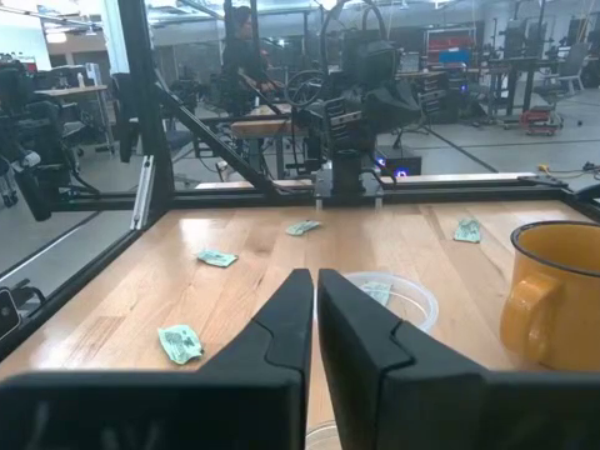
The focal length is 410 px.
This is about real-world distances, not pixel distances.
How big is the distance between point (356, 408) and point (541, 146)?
4.932 m

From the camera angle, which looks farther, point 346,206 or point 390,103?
point 346,206

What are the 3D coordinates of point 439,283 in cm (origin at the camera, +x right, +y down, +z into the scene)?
(16.0, 6.7, 47.8)

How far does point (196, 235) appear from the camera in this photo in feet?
2.132

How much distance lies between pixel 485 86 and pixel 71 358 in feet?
17.033

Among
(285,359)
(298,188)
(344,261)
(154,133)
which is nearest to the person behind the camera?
(285,359)

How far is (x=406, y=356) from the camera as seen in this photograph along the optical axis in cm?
6.3

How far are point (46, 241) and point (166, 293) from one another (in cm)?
303.4

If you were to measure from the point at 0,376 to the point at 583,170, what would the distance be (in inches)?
170.26

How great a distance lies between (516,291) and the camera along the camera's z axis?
318 mm

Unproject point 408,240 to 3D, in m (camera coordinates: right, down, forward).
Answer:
(0.155, 0.023, 0.597)

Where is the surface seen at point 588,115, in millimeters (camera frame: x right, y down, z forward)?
(3234, -1231, 4710)

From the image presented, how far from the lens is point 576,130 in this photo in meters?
4.631

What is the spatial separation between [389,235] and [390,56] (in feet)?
0.830

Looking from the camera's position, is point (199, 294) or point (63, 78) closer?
point (199, 294)

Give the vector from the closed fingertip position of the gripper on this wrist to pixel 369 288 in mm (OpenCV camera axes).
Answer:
(61, 42, 281)

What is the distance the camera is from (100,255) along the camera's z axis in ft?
1.897

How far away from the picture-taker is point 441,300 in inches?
17.43

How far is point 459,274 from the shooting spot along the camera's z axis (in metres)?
0.495

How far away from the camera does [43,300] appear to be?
45.8 cm

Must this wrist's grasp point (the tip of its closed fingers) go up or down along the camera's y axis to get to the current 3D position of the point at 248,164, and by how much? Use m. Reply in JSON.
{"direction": "up", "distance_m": 0.131}

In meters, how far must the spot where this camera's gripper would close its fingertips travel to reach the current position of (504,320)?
0.271

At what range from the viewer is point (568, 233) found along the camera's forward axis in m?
0.381

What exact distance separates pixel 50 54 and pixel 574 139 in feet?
19.274

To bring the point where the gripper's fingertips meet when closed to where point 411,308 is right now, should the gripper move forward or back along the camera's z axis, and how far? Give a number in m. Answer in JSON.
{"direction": "forward", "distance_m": 0.263}

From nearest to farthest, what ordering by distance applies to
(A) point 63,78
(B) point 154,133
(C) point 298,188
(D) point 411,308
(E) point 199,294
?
(D) point 411,308 < (E) point 199,294 < (B) point 154,133 < (C) point 298,188 < (A) point 63,78
